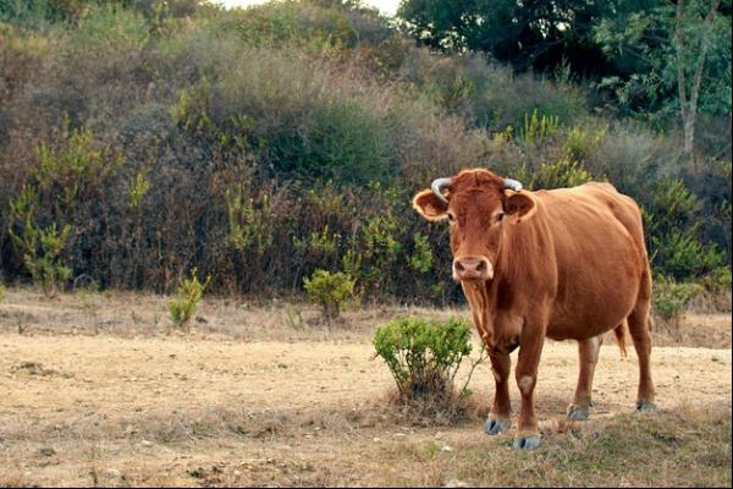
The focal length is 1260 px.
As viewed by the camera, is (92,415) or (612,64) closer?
(92,415)

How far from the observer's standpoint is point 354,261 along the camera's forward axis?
20.3m

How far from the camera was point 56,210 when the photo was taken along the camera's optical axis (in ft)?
64.4

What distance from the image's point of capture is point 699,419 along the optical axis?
8750mm

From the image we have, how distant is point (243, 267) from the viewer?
64.4 ft

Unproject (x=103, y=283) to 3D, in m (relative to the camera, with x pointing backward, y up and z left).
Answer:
(-19.48, -0.60, 4.08)

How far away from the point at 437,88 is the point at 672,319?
11.5 meters

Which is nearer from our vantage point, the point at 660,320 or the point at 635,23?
the point at 660,320

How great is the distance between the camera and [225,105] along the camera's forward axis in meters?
22.1

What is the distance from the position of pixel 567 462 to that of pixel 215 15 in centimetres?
2376

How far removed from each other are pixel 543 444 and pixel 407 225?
41.8 ft

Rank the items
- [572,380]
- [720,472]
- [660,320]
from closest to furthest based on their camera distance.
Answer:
[720,472]
[572,380]
[660,320]

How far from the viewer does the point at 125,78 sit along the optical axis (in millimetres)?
23672

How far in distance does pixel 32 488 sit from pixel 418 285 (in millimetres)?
13378

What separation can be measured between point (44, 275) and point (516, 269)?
11.3 meters

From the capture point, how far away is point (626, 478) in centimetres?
771

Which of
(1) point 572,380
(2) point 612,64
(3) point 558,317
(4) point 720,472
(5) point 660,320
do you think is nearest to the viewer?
(4) point 720,472

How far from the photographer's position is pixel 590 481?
300 inches

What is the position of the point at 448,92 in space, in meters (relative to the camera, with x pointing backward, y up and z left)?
(-29.22, 3.53, -1.92)

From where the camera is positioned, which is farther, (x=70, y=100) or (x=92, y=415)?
(x=70, y=100)

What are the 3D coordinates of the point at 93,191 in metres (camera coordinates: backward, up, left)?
(-19.97, 0.84, 4.33)

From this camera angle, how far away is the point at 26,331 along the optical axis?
1430 centimetres

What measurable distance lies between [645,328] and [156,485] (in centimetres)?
467
